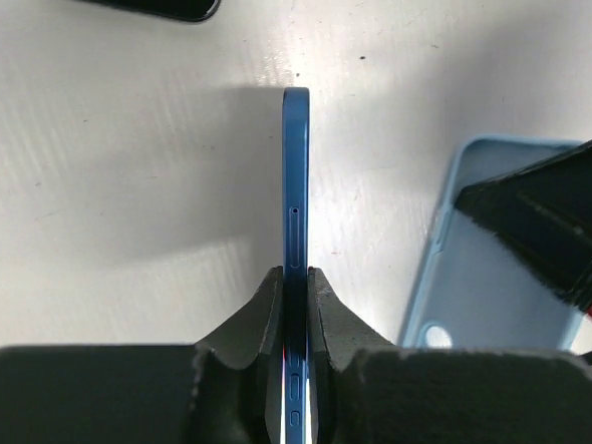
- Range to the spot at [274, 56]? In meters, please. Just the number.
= 0.168
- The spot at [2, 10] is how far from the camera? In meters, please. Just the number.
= 0.142
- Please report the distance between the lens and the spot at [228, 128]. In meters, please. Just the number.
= 0.172
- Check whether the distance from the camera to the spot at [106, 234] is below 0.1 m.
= no
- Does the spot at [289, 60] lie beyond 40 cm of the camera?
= no
